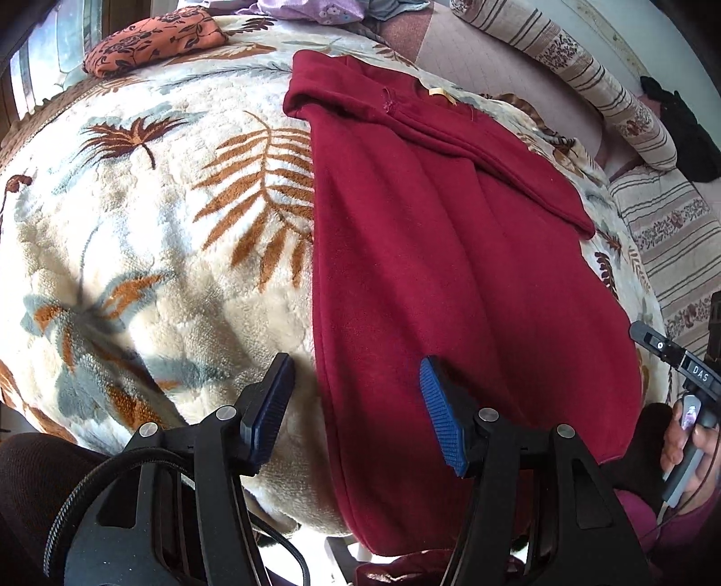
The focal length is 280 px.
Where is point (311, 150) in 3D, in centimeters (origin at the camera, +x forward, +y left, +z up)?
(17.6, 3.2, 10.2)

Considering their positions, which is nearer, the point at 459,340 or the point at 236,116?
the point at 459,340

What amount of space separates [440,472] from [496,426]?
51mm

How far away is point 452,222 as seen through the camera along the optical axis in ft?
0.603

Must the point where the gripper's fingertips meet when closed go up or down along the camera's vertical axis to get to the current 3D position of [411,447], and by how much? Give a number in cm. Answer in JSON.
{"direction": "down", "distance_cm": 3.0}

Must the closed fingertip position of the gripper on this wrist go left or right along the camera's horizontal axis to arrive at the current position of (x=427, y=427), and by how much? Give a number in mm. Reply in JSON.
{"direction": "right", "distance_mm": 31}

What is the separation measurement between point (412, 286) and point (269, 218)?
0.083m

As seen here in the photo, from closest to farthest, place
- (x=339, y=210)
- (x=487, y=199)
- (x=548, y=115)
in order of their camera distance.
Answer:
(x=339, y=210) < (x=487, y=199) < (x=548, y=115)

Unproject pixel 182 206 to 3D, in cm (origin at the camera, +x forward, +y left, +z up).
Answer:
(13.0, 10.0, 5.1)

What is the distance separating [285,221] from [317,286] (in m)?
0.045

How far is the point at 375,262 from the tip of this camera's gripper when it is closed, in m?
0.053

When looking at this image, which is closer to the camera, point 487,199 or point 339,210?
point 339,210

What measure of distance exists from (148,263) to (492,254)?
208mm

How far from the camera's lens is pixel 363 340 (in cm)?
12.1

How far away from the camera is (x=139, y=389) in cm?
8.7

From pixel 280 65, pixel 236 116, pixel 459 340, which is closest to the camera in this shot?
pixel 459 340

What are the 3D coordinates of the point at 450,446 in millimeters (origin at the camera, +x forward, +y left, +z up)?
(73, -29, -47)

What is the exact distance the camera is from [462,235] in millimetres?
181

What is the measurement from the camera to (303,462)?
9.7cm

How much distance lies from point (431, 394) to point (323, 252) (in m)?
0.082

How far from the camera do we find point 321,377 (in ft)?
0.368

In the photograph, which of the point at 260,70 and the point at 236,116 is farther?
the point at 260,70

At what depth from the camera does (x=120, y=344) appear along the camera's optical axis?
0.094 meters

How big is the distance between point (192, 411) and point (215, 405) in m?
0.012

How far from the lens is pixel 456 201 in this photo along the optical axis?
7.84 inches

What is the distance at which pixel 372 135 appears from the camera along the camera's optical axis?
0.202 m

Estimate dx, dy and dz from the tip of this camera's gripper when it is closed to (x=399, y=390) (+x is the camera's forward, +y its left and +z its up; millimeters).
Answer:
(-16, -19, -6)
